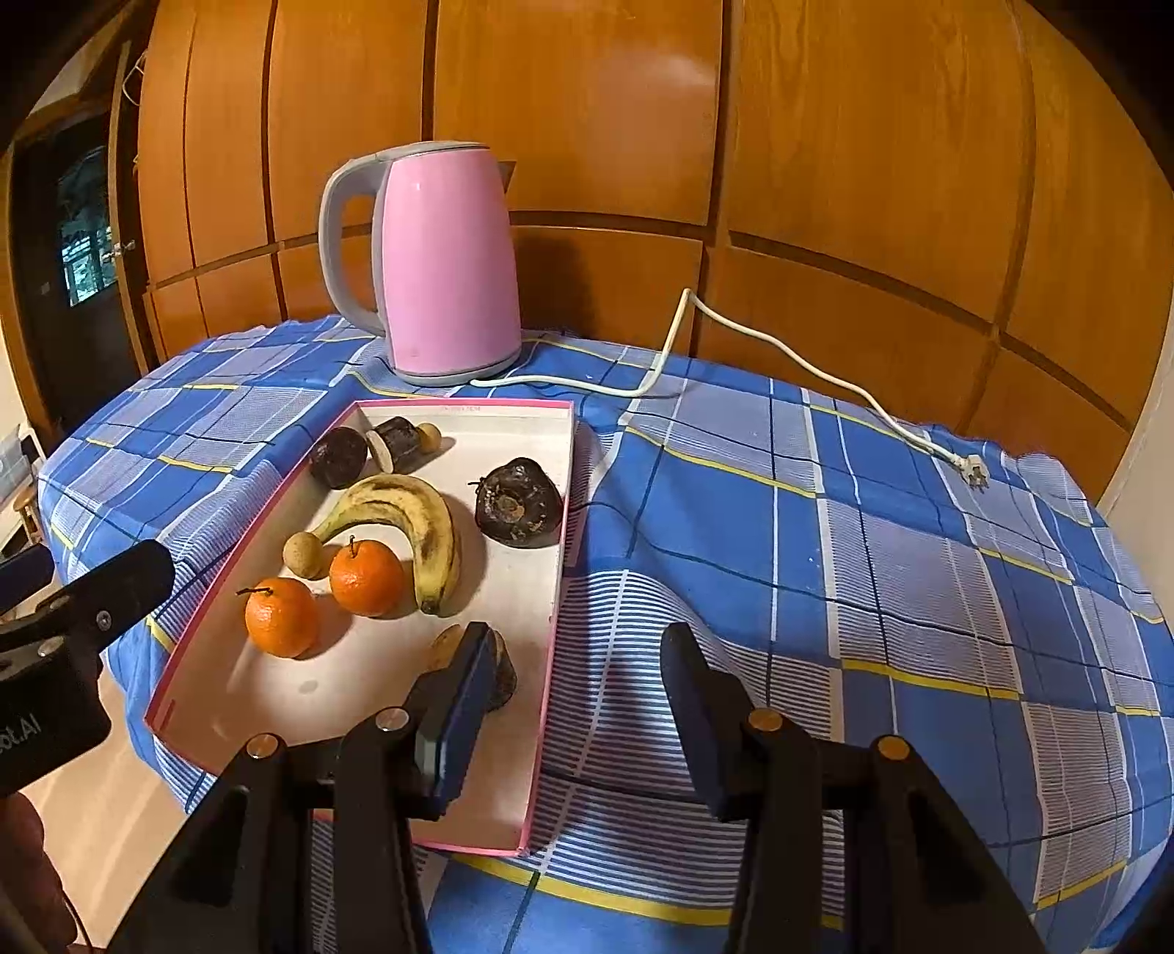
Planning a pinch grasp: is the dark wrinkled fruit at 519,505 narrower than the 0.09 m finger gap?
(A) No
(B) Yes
(B) Yes

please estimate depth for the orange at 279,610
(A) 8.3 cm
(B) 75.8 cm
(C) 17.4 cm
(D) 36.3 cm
(C) 17.4 cm

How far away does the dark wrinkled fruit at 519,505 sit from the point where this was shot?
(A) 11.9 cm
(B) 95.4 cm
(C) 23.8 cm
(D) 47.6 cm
(C) 23.8 cm

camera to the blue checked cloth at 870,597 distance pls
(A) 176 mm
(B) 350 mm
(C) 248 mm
(C) 248 mm

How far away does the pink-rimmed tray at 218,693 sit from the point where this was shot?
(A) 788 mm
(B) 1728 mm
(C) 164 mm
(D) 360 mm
(C) 164 mm

